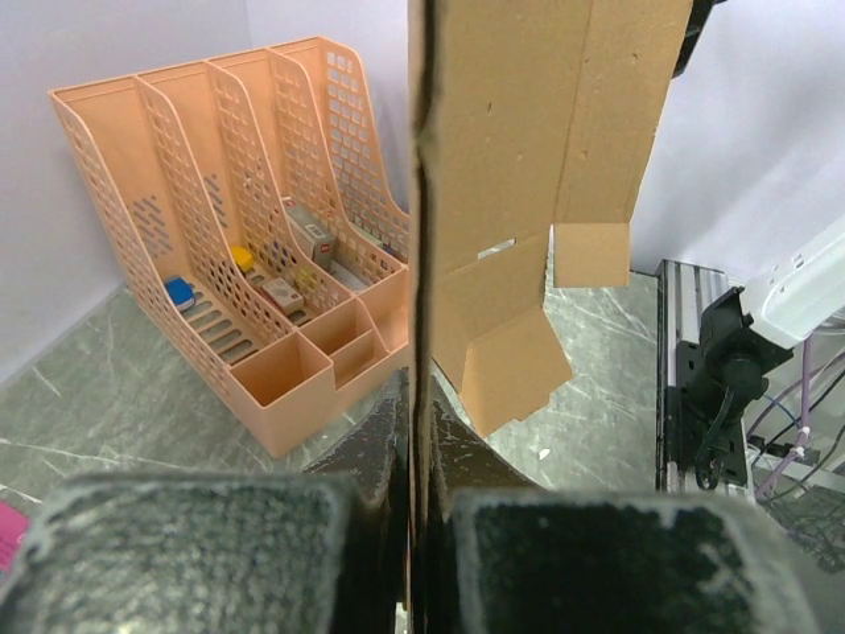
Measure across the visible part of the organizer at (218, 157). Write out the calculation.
Physical size ≈ 42.5 cm
Edges: (197, 62), (341, 411)
Apparent size = sqrt((341 - 197)^2 + (411 - 62)^2) = 378 px
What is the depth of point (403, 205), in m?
0.905
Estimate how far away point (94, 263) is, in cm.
66.1
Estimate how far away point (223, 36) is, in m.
0.757
